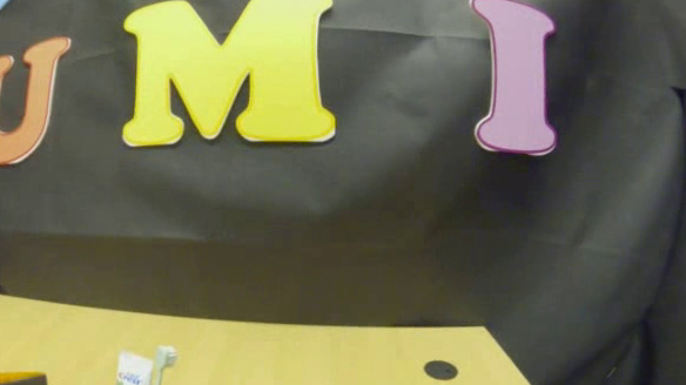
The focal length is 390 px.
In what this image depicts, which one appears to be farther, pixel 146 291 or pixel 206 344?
pixel 146 291

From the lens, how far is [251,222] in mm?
589

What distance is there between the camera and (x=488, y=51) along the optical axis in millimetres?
575

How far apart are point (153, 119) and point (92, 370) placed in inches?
18.55

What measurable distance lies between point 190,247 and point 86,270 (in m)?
0.235

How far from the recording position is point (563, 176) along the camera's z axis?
23.41 inches

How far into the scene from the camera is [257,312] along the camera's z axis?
61.8cm

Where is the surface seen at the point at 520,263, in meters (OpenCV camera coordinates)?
(0.323, 0.124, 0.617)

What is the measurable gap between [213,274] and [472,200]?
17.90 inches

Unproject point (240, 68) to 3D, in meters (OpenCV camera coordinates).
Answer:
(-0.155, -0.237, 0.580)

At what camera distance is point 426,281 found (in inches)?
24.46

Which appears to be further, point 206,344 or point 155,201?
point 155,201

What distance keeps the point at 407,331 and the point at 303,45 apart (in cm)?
56.8

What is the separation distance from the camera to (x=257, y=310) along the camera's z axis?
61.7 centimetres

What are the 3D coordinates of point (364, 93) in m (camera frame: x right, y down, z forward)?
(0.039, -0.178, 0.580)

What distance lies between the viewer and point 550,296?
0.625 metres

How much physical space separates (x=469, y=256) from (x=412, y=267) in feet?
0.332

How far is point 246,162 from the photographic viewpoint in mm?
583

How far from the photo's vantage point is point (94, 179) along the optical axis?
1.884ft

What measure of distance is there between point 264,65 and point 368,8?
213mm

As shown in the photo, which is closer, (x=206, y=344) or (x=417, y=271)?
(x=206, y=344)
